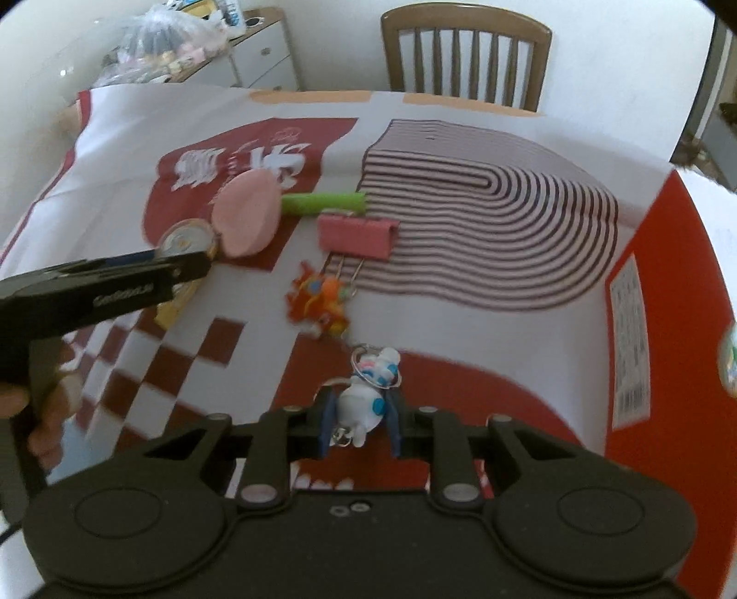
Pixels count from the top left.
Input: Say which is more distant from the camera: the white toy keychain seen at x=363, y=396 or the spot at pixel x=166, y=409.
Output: the spot at pixel x=166, y=409
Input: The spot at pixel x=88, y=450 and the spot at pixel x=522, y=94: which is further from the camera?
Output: the spot at pixel x=522, y=94
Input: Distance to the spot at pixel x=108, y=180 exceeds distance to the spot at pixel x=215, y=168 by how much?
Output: 6 centimeters
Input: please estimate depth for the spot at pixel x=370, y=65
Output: 85 centimeters
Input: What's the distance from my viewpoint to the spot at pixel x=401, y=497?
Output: 6 centimeters
